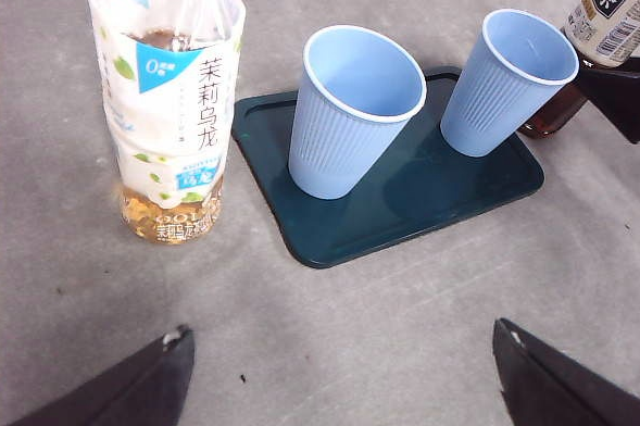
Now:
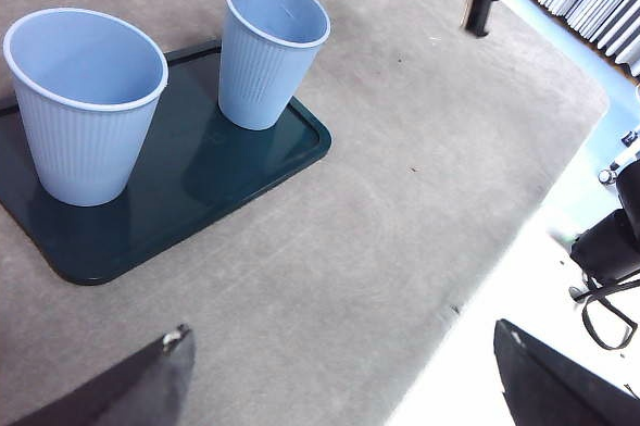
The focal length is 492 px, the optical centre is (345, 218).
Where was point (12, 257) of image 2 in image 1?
[258, 228]
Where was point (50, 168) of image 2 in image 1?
[305, 160]
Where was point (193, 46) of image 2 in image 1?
[428, 69]
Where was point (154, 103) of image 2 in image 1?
[406, 121]
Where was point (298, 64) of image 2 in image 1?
[536, 100]
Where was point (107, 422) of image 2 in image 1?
on the gripper
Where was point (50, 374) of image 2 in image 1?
[271, 335]
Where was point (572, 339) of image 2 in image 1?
out of view
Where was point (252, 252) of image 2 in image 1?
[450, 273]
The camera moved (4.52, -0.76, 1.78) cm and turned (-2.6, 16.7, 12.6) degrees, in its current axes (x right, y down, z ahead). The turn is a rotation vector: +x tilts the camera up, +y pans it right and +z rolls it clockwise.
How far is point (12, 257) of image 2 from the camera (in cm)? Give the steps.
Match in image 1: (258, 228)
Lens distortion: small
Corrected for the turn = (258, 228) rotated by (2.6, -16.7, -12.6) degrees = (101, 243)
Shift in x = 101 - 12 = 89 px
Pixels from centre = 101 - 345 = -244 px
Depth = (focal length * move right - pixels from centre * move ahead) / shift = (492 * 4.52 - (-244) * 1.78) / 89 = (2223.84 - (-434.32)) / 89 = 2658.16 / 89 = 29.9 cm
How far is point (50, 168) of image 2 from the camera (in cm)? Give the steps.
Match in image 1: (305, 160)
Lens distortion: small
Corrected for the turn = (305, 160) rotated by (2.6, -16.7, -12.6) degrees = (137, 160)
Shift in x = 137 - 50 = 87 px
Pixels from centre = 137 - 345 = -208 px
Depth = (focal length * move right - pixels from centre * move ahead) / shift = (492 * 4.52 - (-208) * 1.78) / 87 = (2223.84 - (-370.24)) / 87 = 2594.08 / 87 = 29.8 cm
